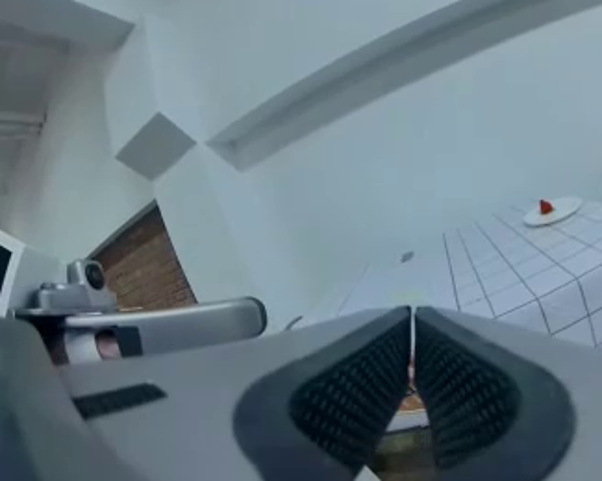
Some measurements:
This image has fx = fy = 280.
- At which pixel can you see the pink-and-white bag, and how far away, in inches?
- This image doesn't seem to have a pink-and-white bag in it.
- Distance from camera: which is greater, the spot at pixel (x=456, y=263) or the spot at pixel (x=243, y=163)?
- The spot at pixel (x=243, y=163) is farther.
- farther from camera: the spot at pixel (x=175, y=12) or the red-topped plate?
- Farther: the spot at pixel (x=175, y=12)
